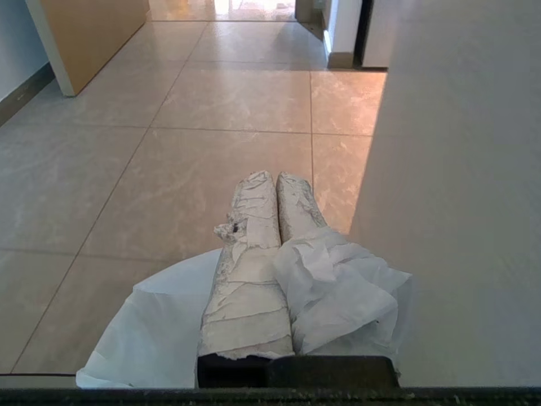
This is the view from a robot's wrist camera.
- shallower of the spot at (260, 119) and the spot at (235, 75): the spot at (260, 119)
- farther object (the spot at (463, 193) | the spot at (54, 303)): the spot at (54, 303)
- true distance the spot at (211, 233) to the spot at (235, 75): 1.0 m
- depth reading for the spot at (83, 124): 1.4 m
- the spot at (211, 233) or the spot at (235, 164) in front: the spot at (211, 233)
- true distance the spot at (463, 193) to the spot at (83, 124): 1.4 m
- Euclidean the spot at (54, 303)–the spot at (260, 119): 0.9 m
